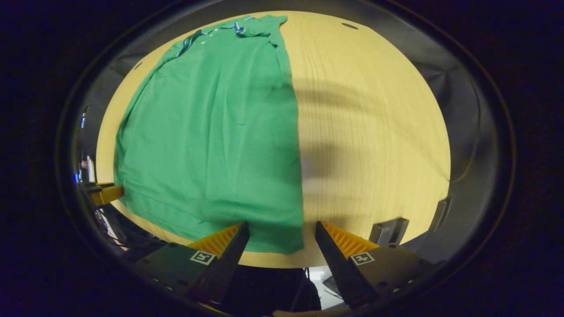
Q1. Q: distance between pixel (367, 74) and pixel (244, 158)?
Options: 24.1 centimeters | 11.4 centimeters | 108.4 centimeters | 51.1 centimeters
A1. 24.1 centimeters

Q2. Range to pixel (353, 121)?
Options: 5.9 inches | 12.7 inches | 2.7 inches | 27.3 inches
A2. 5.9 inches

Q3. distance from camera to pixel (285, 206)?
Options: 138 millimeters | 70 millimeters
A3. 138 millimeters

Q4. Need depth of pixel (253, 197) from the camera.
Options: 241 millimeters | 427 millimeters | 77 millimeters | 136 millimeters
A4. 136 millimeters

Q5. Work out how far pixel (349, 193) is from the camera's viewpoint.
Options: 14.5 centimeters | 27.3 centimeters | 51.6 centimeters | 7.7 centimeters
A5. 14.5 centimeters

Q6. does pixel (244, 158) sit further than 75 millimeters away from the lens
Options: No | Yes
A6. Yes

